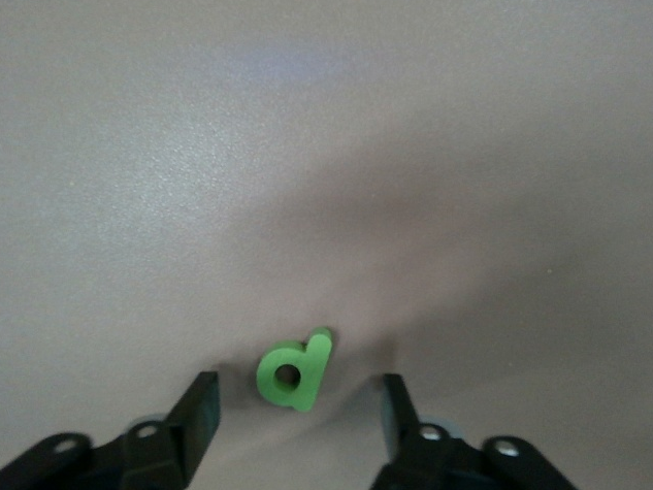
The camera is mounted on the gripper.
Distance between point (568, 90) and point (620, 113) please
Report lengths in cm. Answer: I'd say 2.0cm.
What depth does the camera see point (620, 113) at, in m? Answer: That's 0.139m.
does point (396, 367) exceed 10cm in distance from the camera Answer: Yes
